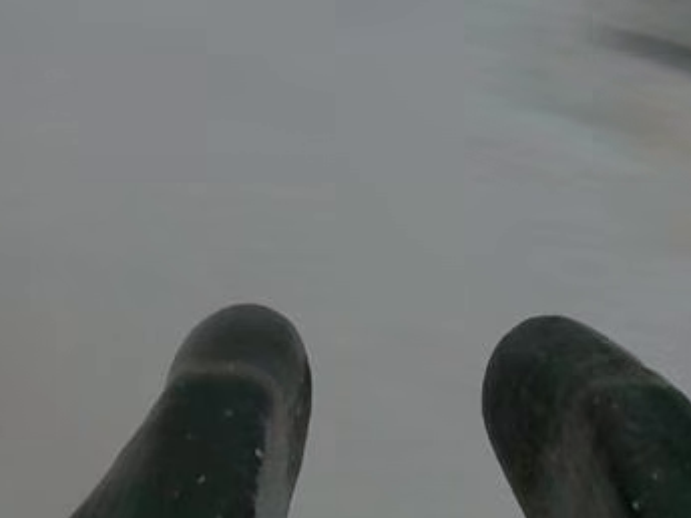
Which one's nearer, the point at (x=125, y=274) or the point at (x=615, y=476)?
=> the point at (x=615, y=476)
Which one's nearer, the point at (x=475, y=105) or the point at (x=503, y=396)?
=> the point at (x=503, y=396)
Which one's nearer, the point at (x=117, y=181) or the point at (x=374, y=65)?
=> the point at (x=374, y=65)
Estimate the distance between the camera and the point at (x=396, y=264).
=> 23.5 centimetres
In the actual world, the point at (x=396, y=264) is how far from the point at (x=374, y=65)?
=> 5.7 centimetres
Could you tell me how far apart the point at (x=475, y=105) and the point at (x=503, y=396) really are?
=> 12.6 centimetres
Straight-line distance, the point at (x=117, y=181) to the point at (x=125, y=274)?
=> 3.1 centimetres
